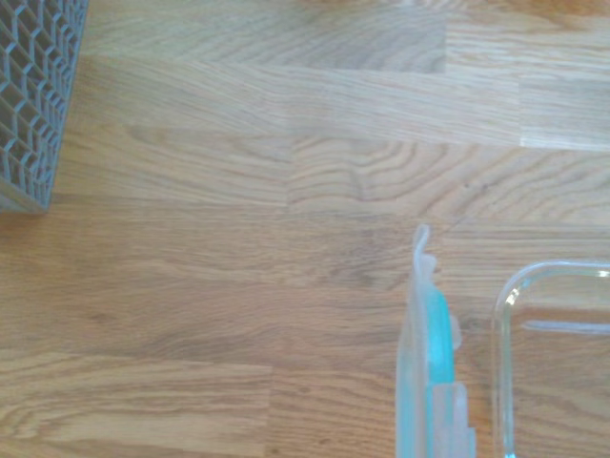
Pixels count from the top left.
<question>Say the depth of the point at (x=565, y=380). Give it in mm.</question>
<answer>342 mm</answer>
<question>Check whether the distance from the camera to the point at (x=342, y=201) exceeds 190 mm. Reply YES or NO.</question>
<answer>YES</answer>
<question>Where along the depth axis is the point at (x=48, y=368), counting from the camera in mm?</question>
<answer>348 mm</answer>
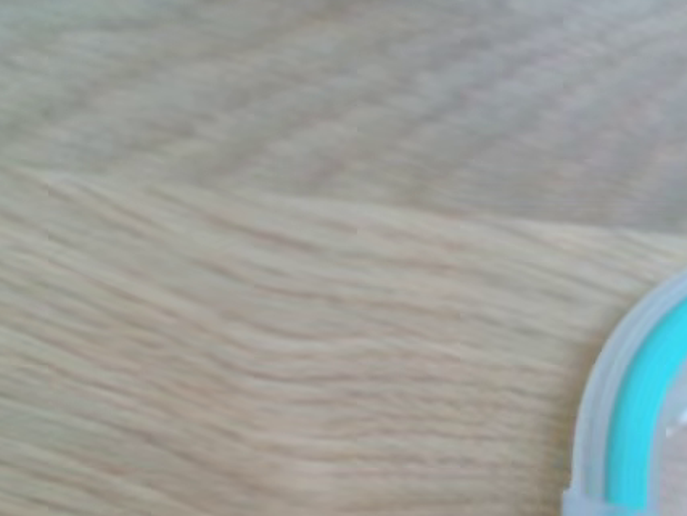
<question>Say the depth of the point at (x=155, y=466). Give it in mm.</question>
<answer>138 mm</answer>
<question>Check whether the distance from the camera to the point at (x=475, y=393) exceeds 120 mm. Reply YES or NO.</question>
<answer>YES</answer>
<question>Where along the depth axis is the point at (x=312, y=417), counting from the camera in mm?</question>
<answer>145 mm</answer>
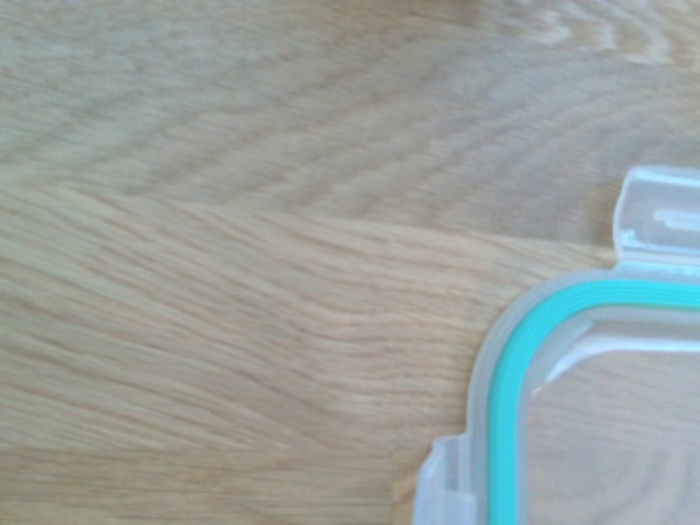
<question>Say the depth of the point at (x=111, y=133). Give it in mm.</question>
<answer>137 mm</answer>
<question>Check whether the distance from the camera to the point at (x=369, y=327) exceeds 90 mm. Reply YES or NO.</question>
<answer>YES</answer>
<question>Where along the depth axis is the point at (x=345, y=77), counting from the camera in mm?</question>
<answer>154 mm</answer>
